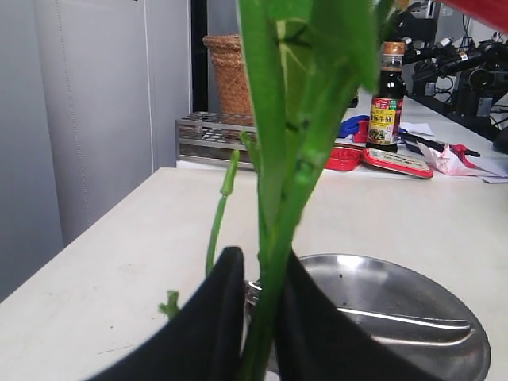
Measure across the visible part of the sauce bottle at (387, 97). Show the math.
Actual size: about 21.9 cm
Edge pixels: (380, 149), (396, 42)
Size in the image = sqrt((396 - 380)^2 + (149 - 42)^2) = 108 px
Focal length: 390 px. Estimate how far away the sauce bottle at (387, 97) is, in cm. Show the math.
Depth = focal length * actual size / size in the image = 390 * 21.9 / 108 = 79.1 cm
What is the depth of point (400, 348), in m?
0.332
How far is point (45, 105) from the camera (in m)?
0.925
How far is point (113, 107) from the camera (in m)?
1.273
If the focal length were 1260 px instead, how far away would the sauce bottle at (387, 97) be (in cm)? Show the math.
Depth = focal length * actual size / size in the image = 1260 * 21.9 / 108 = 255.5 cm
